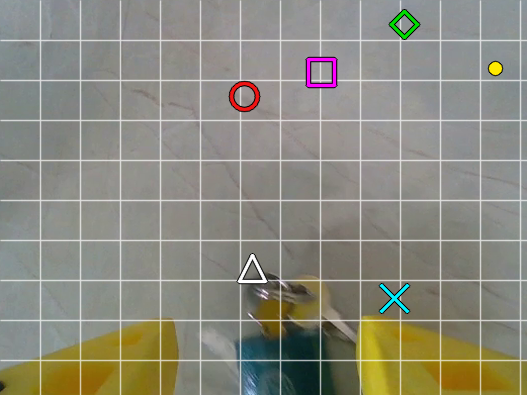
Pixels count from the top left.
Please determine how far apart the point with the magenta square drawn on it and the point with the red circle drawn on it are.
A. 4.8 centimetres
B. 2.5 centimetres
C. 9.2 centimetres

B. 2.5 centimetres

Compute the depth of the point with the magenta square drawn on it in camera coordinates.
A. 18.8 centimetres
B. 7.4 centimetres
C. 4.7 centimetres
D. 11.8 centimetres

D. 11.8 centimetres

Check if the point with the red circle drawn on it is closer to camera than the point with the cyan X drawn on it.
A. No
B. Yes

A. No

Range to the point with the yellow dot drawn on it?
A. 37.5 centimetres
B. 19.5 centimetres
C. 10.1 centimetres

C. 10.1 centimetres

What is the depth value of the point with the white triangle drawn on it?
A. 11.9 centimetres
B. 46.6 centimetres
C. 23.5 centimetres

A. 11.9 centimetres

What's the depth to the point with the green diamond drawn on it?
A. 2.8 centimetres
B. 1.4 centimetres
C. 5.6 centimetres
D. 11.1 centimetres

D. 11.1 centimetres

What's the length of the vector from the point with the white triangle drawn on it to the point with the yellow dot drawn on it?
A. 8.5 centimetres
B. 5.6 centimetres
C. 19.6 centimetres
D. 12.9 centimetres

A. 8.5 centimetres

